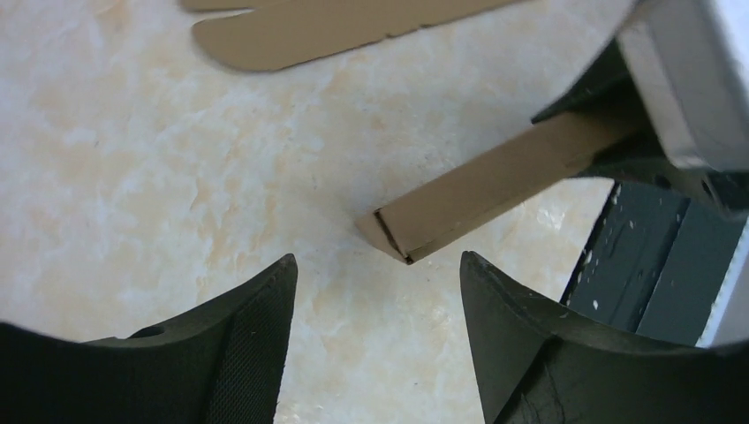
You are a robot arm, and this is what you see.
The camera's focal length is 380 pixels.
If I wanted my jaws lined up with the plain brown cardboard box @ [433, 215], how far would I slide sideways in mm? Return JSON. Count left as positive.
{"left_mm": -25}

Tell me how far the end effector's fingertips are from the cardboard strip @ [298, 31]. Measure in mm. Return JSON.
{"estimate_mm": 258}

Would the gripper still be short of the plain brown cardboard box @ [433, 215] after advancing 20 mm in the direction it points? Return JSON.
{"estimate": true}

